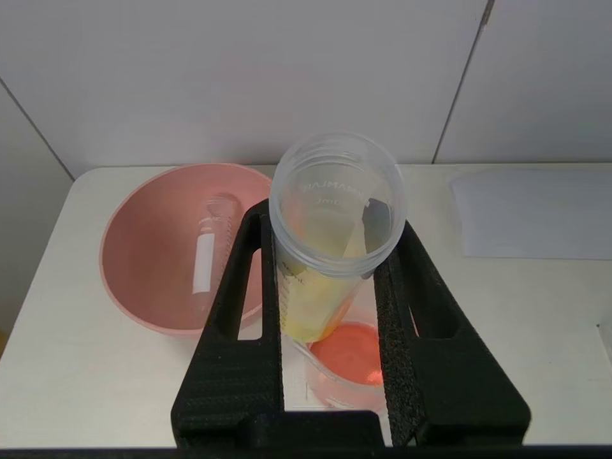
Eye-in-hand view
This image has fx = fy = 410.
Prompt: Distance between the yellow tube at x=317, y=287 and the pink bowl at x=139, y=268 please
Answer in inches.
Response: 10.5 inches.

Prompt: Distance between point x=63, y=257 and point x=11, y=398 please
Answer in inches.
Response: 5.0 inches.

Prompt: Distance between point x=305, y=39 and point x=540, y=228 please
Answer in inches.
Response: 10.8 inches.

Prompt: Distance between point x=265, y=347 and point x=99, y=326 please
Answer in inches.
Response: 12.8 inches.

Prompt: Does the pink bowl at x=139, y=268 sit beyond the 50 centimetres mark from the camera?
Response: No.

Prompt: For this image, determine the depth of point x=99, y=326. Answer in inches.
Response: 13.7 inches.

